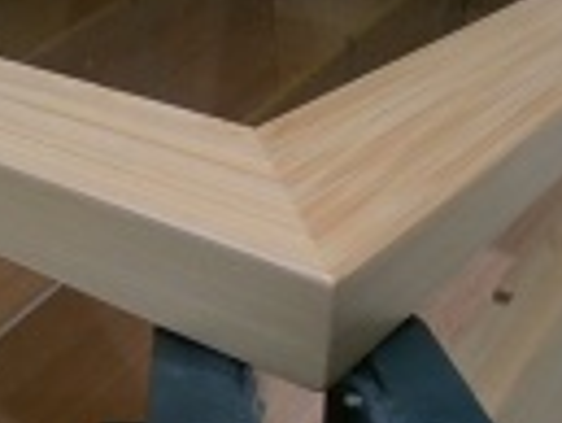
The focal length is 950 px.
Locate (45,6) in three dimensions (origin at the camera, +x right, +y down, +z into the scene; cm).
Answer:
(-8.3, -7.1, 33.4)

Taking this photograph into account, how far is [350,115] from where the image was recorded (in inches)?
4.63

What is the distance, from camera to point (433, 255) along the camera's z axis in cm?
9.4

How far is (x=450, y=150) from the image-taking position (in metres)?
0.105

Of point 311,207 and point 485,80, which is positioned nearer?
point 311,207

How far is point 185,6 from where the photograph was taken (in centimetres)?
29.4

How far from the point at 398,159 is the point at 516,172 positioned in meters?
0.018

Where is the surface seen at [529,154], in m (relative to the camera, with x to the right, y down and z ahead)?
(0.029, -0.006, 0.117)

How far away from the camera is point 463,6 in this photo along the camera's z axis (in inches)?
11.53

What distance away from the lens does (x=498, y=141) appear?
0.110 metres

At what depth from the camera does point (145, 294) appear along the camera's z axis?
0.092 metres

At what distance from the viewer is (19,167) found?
0.313ft

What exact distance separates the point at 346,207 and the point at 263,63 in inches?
9.85

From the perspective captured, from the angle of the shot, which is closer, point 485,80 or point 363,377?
point 363,377

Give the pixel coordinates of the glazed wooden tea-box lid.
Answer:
(150,93)

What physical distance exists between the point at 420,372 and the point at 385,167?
0.079 ft

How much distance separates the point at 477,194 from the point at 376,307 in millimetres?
20
